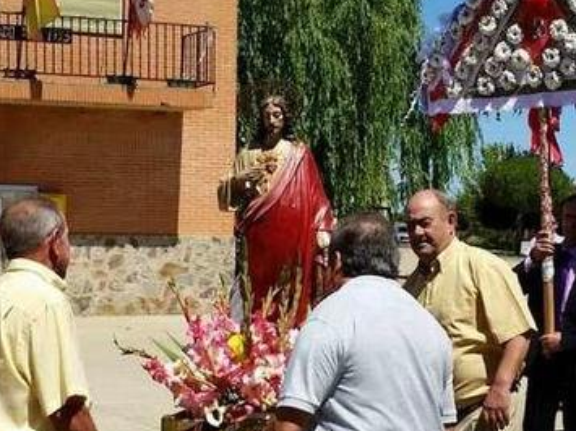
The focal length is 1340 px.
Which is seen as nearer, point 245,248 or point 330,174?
point 245,248

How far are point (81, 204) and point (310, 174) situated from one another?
16951mm

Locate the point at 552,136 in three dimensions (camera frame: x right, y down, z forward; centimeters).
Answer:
(149, -45, 766)

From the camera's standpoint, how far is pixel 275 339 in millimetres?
5486

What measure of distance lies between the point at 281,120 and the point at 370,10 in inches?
924

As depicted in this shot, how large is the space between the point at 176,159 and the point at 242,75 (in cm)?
604

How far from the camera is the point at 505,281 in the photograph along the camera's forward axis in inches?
231

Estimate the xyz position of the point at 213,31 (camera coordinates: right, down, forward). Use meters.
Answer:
(-1.35, -3.32, 24.15)

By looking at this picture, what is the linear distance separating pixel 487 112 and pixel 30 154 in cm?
1652

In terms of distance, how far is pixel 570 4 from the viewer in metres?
7.31

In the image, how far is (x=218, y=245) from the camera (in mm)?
24596

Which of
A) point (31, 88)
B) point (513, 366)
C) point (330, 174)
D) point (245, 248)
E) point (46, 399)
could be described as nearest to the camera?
point (46, 399)

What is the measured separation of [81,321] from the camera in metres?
22.5

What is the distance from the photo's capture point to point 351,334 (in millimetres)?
4131

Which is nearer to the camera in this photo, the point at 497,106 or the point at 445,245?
the point at 445,245

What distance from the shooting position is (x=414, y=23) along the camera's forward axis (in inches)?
1233

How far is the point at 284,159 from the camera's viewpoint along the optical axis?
7.02 m

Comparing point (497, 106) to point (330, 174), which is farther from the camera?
point (330, 174)

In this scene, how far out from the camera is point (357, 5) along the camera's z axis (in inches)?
1184

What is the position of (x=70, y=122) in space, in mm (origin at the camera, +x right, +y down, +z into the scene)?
(-3830, -1644, 23477)

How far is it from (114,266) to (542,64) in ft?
55.7

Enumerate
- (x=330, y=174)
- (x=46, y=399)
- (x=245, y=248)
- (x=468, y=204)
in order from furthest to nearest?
(x=468, y=204)
(x=330, y=174)
(x=245, y=248)
(x=46, y=399)

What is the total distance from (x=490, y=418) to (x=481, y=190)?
170 ft
